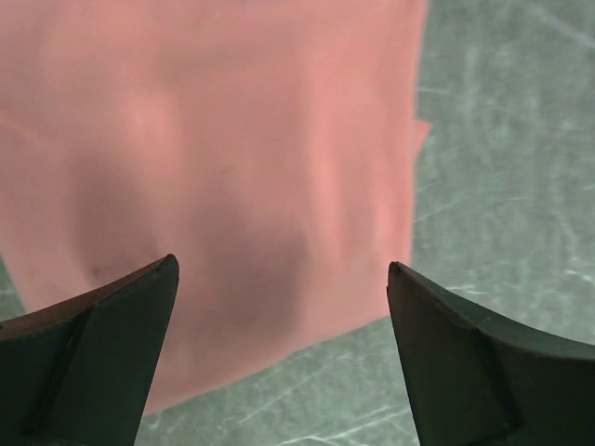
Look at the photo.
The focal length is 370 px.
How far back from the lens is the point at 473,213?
12.0 inches

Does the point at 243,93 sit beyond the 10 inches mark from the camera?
Nope

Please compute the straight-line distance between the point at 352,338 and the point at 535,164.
8.9 inches

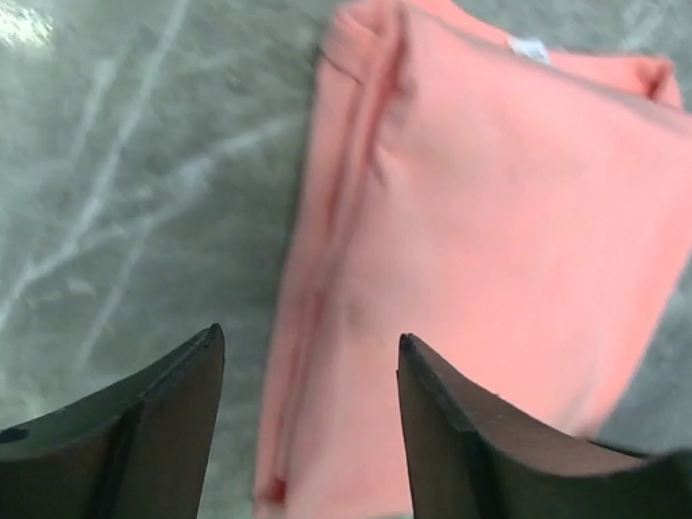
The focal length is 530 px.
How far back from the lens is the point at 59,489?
2.3 inches

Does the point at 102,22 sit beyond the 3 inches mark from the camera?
Yep

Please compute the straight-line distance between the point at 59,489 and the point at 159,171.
5.7 inches

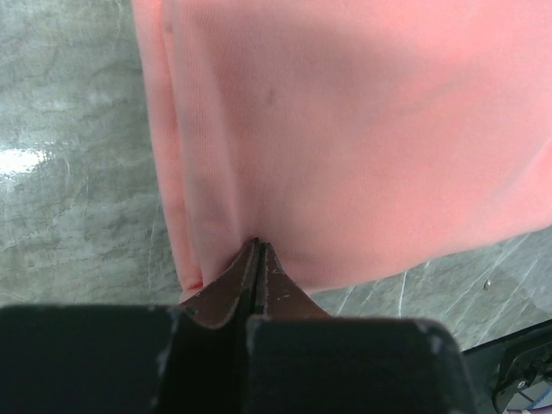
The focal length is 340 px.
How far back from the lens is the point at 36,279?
5.2 inches

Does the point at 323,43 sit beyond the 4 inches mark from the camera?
Yep

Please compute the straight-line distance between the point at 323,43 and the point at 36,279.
5.6 inches

